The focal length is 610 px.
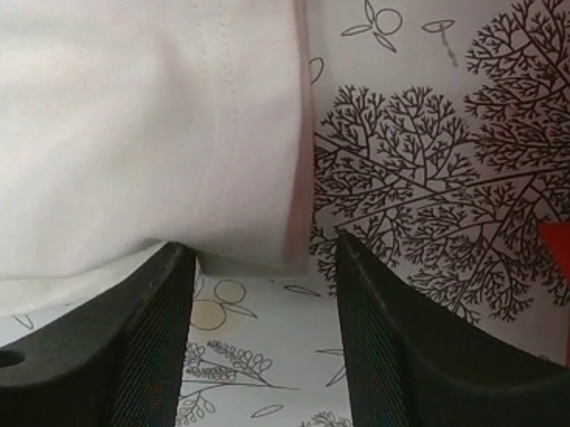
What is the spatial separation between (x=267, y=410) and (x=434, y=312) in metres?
0.104

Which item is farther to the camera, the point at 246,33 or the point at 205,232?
the point at 205,232

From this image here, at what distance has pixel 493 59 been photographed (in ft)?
0.437

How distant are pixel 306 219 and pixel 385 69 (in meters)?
0.042

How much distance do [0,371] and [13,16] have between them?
95mm

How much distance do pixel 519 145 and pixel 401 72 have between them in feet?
0.109

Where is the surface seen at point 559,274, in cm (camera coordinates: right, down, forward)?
(7.0, 1.5, 15.8)

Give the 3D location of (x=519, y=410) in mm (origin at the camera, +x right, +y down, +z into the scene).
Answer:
(17, 14, 46)

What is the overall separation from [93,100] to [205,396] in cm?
9.6

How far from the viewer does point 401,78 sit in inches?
5.39

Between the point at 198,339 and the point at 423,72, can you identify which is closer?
the point at 423,72

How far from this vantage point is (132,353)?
8.5 cm

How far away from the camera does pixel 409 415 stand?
71 millimetres

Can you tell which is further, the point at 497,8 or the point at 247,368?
the point at 247,368

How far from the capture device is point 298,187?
0.488 feet

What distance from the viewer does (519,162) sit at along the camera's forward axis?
144 mm

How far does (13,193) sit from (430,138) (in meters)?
0.106

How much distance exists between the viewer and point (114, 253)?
0.162m

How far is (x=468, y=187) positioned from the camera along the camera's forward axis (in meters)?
0.148

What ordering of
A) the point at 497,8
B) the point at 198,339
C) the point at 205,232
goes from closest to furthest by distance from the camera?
1. the point at 497,8
2. the point at 205,232
3. the point at 198,339

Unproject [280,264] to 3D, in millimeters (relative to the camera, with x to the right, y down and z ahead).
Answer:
(-1, 13, 159)

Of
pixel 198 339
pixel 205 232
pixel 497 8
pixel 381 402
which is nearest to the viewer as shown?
pixel 381 402

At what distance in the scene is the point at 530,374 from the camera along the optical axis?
7.3 cm
